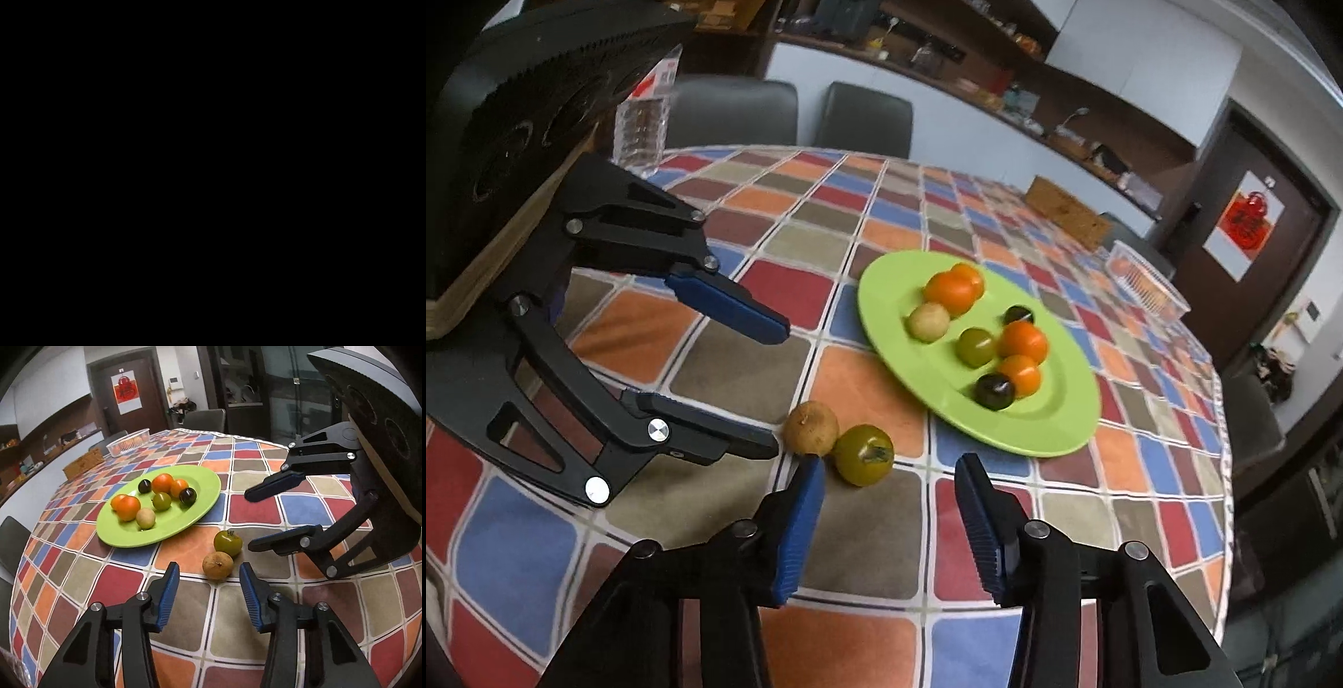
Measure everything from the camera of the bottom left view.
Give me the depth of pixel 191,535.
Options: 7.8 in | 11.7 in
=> 7.8 in
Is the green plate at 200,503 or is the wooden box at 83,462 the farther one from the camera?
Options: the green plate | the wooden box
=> the wooden box
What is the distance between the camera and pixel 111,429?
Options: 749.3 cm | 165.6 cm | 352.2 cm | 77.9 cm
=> 165.6 cm
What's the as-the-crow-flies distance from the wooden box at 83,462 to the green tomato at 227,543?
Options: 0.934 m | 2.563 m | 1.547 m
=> 0.934 m
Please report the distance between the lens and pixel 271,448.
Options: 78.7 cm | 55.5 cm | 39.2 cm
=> 39.2 cm
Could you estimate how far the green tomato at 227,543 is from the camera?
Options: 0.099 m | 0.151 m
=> 0.151 m
